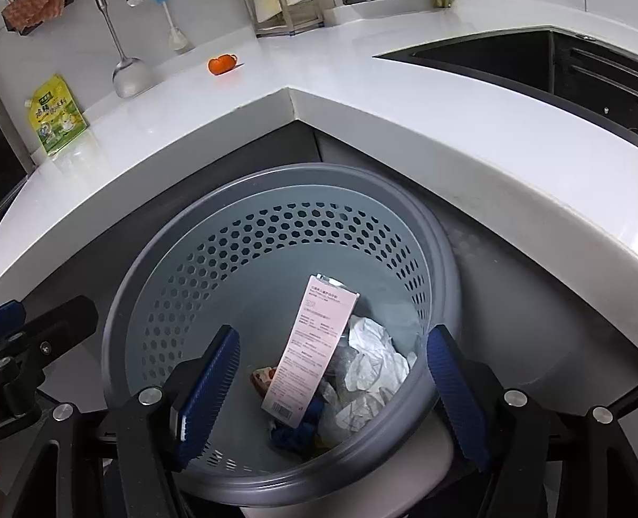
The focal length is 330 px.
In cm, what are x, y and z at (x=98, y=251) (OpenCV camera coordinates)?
(-21.6, -0.6, 26.5)

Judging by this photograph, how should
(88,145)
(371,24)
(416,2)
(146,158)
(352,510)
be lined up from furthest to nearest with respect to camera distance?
(416,2)
(371,24)
(88,145)
(352,510)
(146,158)

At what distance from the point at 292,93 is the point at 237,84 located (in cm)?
10.9

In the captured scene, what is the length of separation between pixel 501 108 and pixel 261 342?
0.367 meters

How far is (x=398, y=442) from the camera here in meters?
0.127

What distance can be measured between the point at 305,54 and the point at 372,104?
244mm

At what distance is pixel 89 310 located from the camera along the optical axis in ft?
0.407

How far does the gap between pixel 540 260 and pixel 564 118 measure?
0.314 feet

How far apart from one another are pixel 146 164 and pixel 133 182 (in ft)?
0.066

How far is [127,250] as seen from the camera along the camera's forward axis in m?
0.285

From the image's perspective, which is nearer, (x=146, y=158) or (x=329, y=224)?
(x=146, y=158)

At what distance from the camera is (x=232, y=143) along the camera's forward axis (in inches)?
10.91

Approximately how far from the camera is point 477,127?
14.6 cm

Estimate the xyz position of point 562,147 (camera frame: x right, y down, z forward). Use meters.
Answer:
(0.120, -0.056, 0.121)

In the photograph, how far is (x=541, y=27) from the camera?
348 mm

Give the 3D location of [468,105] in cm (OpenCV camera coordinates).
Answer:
(8.9, -9.3, 16.6)

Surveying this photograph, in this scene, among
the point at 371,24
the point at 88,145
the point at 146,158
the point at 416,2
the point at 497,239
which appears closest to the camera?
the point at 497,239

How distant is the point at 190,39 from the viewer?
0.625 meters

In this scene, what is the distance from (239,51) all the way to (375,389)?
2.181 feet

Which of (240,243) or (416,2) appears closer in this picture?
(240,243)

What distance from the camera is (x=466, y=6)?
0.527 meters

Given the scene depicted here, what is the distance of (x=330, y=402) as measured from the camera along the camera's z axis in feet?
1.153
